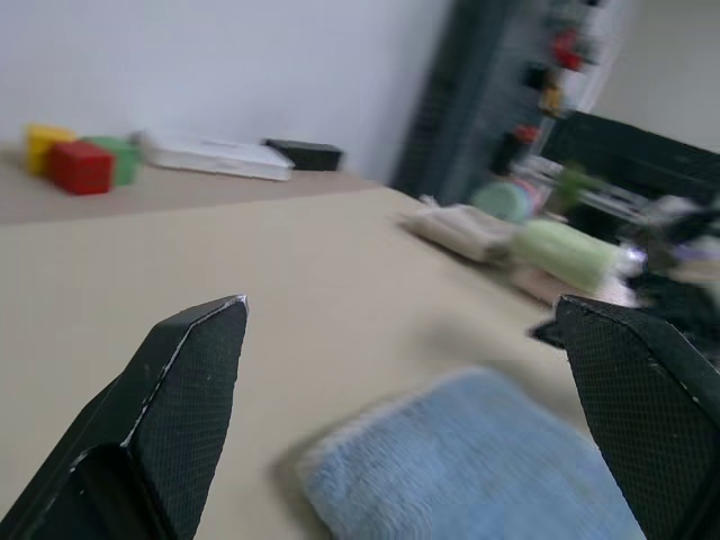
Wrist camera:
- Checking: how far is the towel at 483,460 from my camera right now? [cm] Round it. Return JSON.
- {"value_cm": 23}
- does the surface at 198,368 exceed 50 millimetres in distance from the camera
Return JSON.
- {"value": true}
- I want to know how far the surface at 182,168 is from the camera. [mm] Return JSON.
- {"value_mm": 568}
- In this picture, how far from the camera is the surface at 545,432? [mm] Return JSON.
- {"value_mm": 266}
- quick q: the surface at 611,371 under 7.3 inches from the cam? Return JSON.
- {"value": true}
